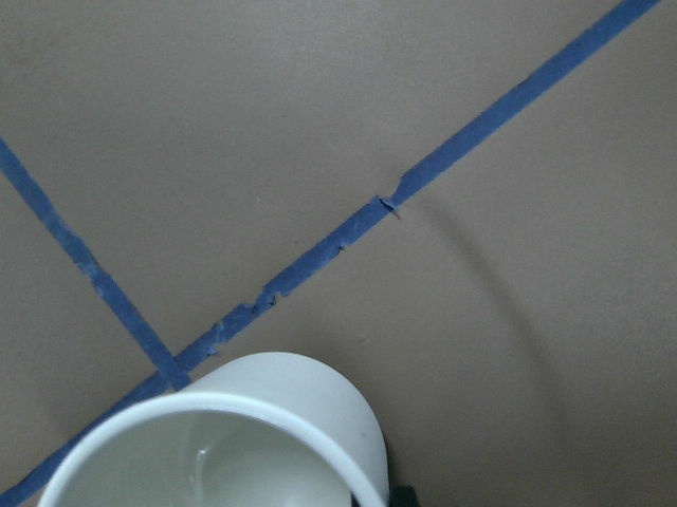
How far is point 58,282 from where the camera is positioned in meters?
0.229

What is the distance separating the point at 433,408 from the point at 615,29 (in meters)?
0.178

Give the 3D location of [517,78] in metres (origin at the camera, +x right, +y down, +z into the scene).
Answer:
(0.075, -0.073, 0.207)

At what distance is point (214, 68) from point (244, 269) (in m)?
0.091

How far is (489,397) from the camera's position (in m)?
0.213

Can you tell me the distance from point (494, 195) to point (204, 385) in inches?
5.53

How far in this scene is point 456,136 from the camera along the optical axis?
210 mm

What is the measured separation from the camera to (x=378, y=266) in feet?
0.705

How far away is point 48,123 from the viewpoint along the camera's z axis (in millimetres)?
226

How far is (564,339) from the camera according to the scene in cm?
20.9

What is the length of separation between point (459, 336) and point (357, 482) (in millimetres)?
86

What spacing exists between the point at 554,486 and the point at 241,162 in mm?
198

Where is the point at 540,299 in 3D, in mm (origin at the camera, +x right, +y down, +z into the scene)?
(86, 20, 210)

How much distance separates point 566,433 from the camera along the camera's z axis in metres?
0.211

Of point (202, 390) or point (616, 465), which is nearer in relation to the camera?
point (202, 390)

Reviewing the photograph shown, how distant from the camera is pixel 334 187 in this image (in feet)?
0.707

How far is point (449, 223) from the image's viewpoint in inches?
8.33

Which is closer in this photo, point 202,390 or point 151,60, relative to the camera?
point 202,390

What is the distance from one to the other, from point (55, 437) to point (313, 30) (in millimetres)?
224

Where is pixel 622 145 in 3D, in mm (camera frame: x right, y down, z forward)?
(118, -45, 204)
